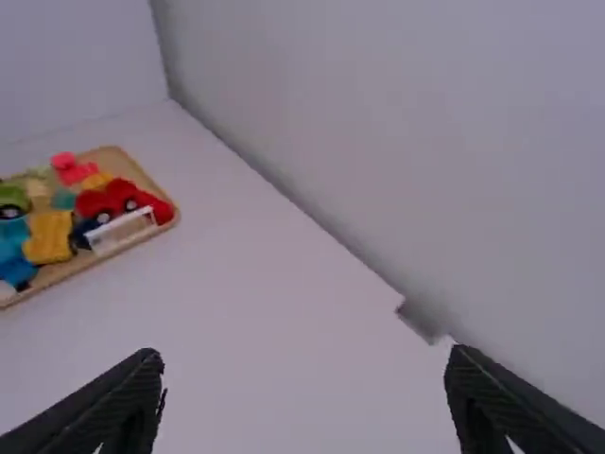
[request] I'd like the distance from the camera to the spot at (x=297, y=58). Give it in centimetres. Roughly is fine.
[reply] 51 cm
[request] In this picture, how far from the camera is the spot at (x=393, y=78)? Give it in centimetres. Roughly is fine.
[reply] 41 cm
[request] What depth would a depth sensor at the camera report for the spot at (x=46, y=235)? Give it in centimetres. Roughly is fine.
[reply] 52 cm
[request] So how far away from us is the spot at (x=485, y=245) in this picture? Give it in centimetres. Roughly is fine.
[reply] 41 cm
[request] Estimate the camera's range to the spot at (x=72, y=358). Give it in centimetres. Roughly is fine.
[reply] 43 cm
[request] Report the point-to-point distance between the spot at (x=297, y=58) and the spot at (x=46, y=235). Give it in centimetres. Roughly is fine.
[reply] 44 cm
